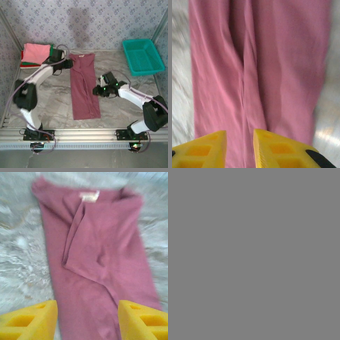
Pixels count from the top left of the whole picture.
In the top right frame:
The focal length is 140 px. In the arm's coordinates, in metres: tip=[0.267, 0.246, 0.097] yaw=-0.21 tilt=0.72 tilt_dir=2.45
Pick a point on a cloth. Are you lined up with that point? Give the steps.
Cloth: at (266, 52)
Spot straight below the gripper: (282, 107)
Error right in the image ~ -0.018 m
Error up in the image ~ 0.062 m
Image right, in the arm's axes = (cos(yaw), sin(yaw)) = (cos(-0.21), sin(-0.21)) = (0.978, -0.208)
Image up, in the arm's axes = (-sin(yaw), cos(yaw)) = (0.208, 0.978)
Move = error right * image right + error up * image up = -0.018 * (0.978, -0.208) + 0.062 * (0.208, 0.978) = (-0.005, 0.064) m
Goal = tip + move = (0.267, 0.246) + (-0.005, 0.064) = (0.262, 0.310) m
Distance to move = sqrt((-0.005)**2 + 0.064**2) = 0.064 m
Lined up (within 0.02 m)? 0.064 >= 0.02, so no
